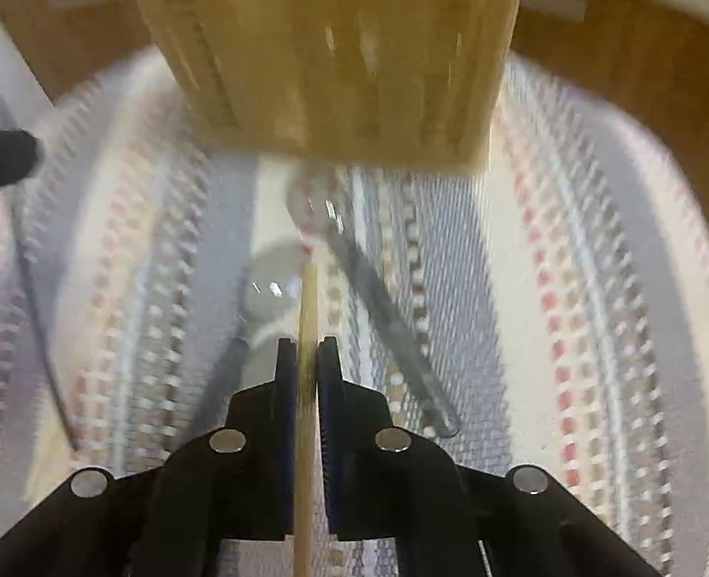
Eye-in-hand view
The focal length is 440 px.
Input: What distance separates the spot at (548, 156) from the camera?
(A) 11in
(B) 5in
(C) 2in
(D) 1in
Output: A
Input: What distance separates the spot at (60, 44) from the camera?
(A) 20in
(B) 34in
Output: A
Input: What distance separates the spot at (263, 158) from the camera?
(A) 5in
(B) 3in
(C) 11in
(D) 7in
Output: C
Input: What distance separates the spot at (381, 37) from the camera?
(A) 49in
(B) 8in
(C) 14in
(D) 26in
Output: B
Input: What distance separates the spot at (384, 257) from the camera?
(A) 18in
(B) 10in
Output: B
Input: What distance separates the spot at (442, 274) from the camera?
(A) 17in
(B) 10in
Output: B
